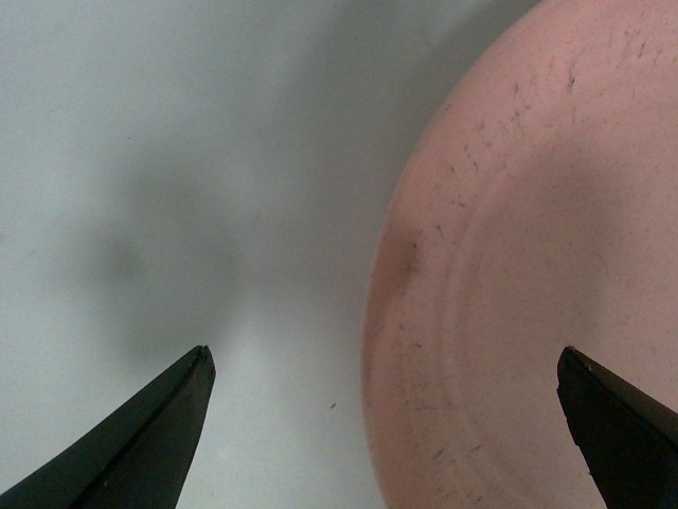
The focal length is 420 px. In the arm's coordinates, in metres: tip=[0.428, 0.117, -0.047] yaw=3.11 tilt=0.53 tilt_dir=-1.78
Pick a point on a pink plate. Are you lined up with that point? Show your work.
Pink plate: at (530, 266)
Going straight down, the gripper lands at: (355, 329)
Gap right in the image ≈ 0.055 m
Gap up in the image ≈ 0.021 m
Image right, in the arm's axes = (cos(yaw), sin(yaw)) = (cos(3.11), sin(3.11)) = (-1.000, 0.032)
Image up, in the arm's axes = (-sin(yaw), cos(yaw)) = (-0.032, -1.000)
Move = gap right * image right + gap up * image up = 0.055 * (-1.000, 0.032) + 0.021 * (-0.032, -1.000) = (-0.056, -0.019) m
Goal = tip + move = (0.428, 0.117) + (-0.056, -0.019) = (0.372, 0.098) m
Distance to move = sqrt((-0.056)^2 + (-0.019)^2) = 0.059 m
Lined up (within 0.02 m)? 0.059 >= 0.02, so no
